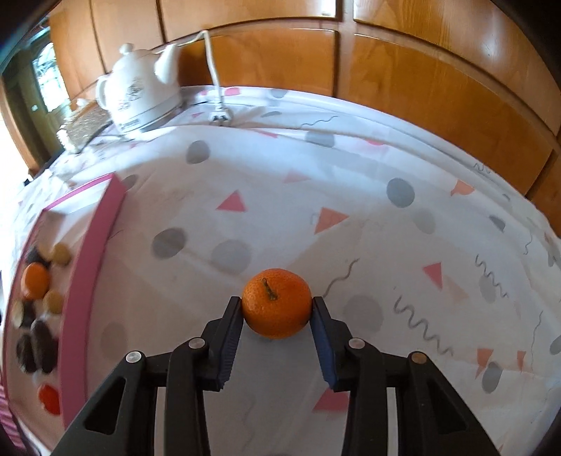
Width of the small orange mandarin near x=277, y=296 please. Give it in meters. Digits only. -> 0.037
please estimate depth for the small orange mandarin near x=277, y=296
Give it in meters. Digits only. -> 0.106
